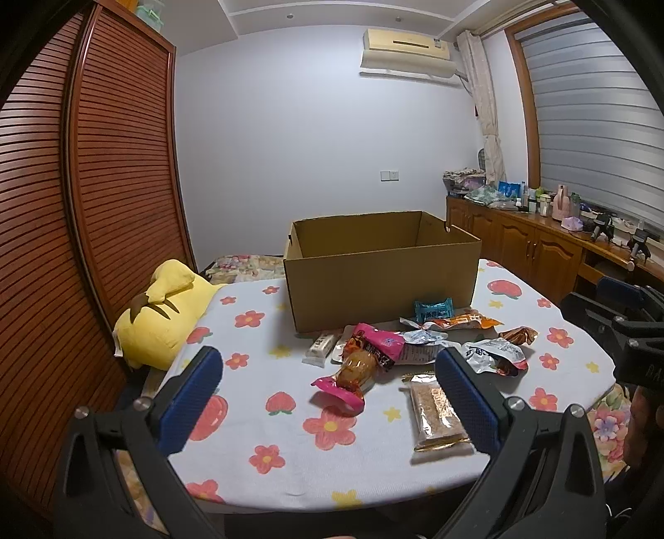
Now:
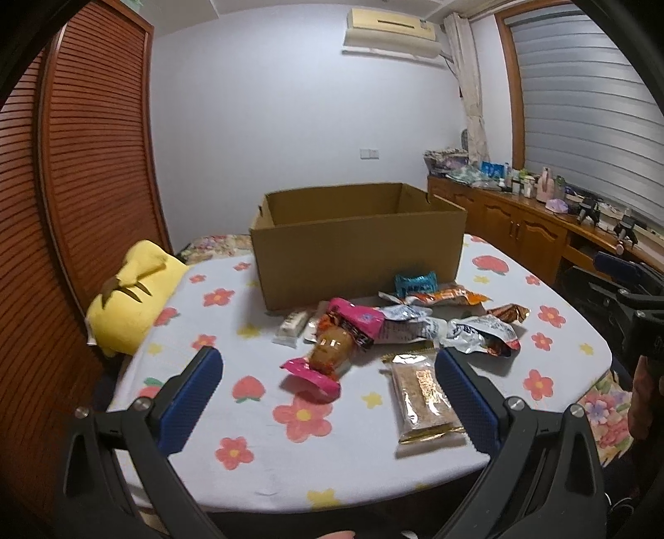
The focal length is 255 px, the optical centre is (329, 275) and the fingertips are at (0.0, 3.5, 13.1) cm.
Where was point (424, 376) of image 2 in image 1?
[438, 393]
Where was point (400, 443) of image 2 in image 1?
[415, 451]
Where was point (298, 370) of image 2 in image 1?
[327, 387]
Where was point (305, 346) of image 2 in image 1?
[332, 366]
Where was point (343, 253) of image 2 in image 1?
[368, 282]
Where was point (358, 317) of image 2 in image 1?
[381, 341]
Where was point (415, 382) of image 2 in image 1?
[430, 399]
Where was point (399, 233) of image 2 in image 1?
[418, 264]
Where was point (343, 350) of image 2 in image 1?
[367, 370]
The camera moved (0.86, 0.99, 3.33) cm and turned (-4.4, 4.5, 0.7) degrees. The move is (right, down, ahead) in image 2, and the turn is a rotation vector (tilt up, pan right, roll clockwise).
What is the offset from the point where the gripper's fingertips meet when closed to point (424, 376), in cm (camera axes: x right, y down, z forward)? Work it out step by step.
Match in image 1: (438, 393)
Lens distortion: too large to triangulate
Depth ≈ 21.5 cm
Right of the camera ≈ 8.9 cm
Down from the camera ≈ 9.5 cm
From the fingertips = (right, down, depth) - fingertips = (8.9, 9.5, 21.5) - (0.0, 3.5, 13.1) = (8.9, 6.0, 8.4) cm
Between the fingers? no
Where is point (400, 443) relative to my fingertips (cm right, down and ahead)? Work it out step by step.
Match in image 1: (415, 451)
Lens distortion: too large to triangulate
Depth ≈ 16.6 cm
Right of the camera ≈ 5.7 cm
Down from the camera ≈ 13.5 cm
From the fingertips = (right, down, depth) - fingertips = (5.7, 13.5, 16.6) - (0.0, 3.5, 13.1) = (5.7, 10.0, 3.5) cm
Between the fingers? no
